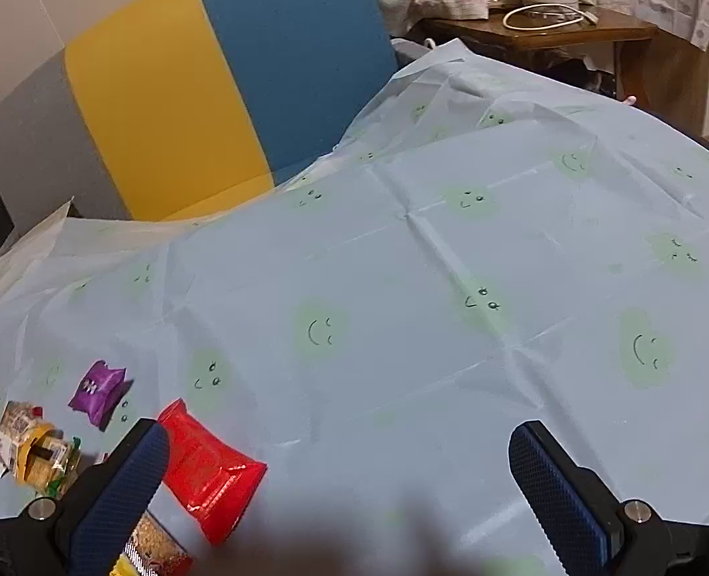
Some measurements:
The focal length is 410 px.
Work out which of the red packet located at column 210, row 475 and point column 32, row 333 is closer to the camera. the red packet located at column 210, row 475
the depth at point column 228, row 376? about 0.301 m
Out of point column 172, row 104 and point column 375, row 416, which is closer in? point column 375, row 416
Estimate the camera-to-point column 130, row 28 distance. about 0.705 m
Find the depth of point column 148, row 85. about 0.778 m
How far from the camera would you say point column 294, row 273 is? about 0.364 m
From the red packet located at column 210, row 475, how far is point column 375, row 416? about 0.113 m
